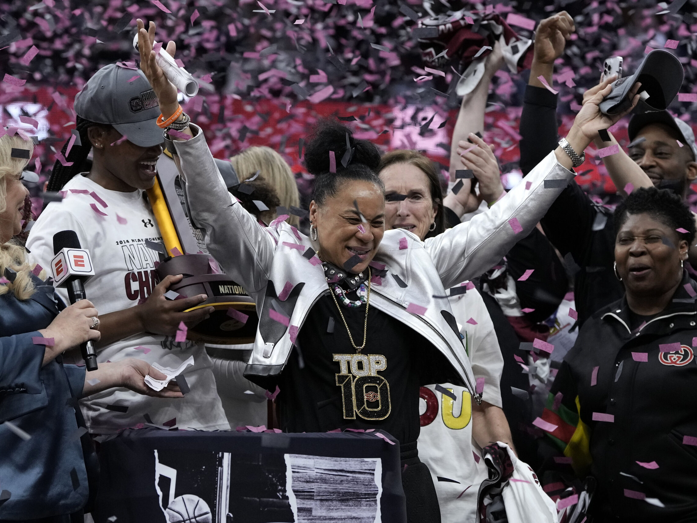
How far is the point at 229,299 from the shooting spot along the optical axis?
602 centimetres

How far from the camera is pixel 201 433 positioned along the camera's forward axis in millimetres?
4917

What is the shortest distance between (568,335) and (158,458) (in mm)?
5144

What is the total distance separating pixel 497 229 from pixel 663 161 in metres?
3.33

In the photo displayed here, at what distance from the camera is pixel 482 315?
753 cm

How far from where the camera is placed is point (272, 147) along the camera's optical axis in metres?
13.3

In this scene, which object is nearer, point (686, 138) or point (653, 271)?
point (653, 271)

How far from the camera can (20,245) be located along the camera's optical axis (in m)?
5.93

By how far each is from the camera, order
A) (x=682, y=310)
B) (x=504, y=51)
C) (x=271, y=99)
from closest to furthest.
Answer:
(x=682, y=310) < (x=504, y=51) < (x=271, y=99)

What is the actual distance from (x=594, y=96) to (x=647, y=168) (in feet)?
10.1

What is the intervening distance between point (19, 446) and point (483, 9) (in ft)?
16.3

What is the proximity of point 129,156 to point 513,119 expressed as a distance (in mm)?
9243

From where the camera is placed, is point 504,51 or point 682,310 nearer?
point 682,310

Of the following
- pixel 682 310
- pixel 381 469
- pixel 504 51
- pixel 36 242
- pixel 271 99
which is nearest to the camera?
pixel 381 469

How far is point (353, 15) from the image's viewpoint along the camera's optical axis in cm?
1630

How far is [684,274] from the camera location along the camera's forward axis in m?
7.38

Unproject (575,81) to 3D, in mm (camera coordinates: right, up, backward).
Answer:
(2145, 1696, -16875)

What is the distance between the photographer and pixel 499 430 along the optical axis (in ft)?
23.9

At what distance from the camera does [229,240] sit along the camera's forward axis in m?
5.33

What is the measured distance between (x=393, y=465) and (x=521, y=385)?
338 cm

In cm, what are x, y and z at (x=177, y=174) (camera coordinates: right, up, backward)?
(-64, 33, -676)

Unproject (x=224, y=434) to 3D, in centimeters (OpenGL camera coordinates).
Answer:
(-34, -47, -491)
